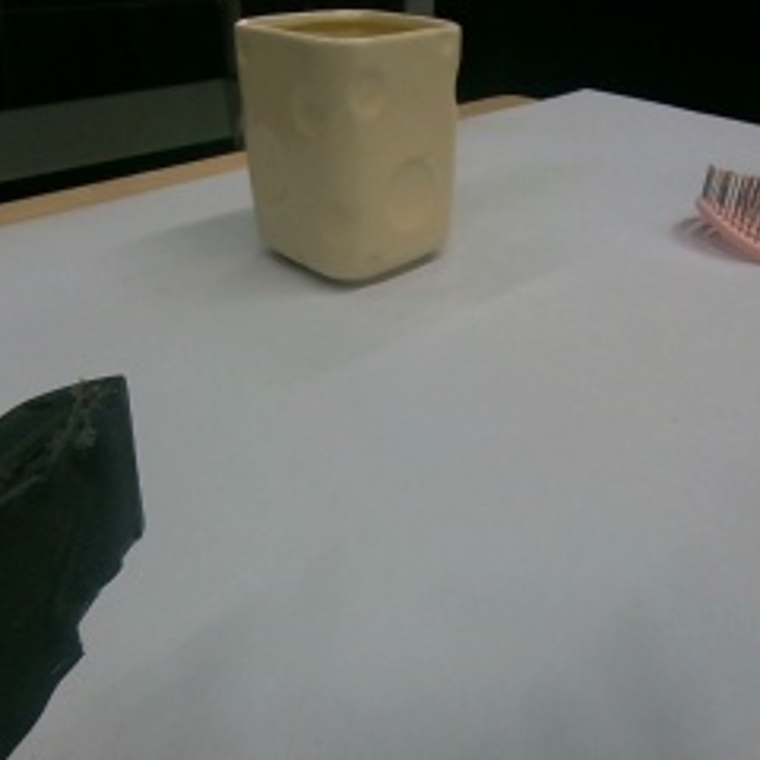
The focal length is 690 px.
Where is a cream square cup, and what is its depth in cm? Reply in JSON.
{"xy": [349, 71], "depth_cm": 27.3}
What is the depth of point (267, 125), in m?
0.310
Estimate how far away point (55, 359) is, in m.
0.277
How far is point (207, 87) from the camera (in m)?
1.763
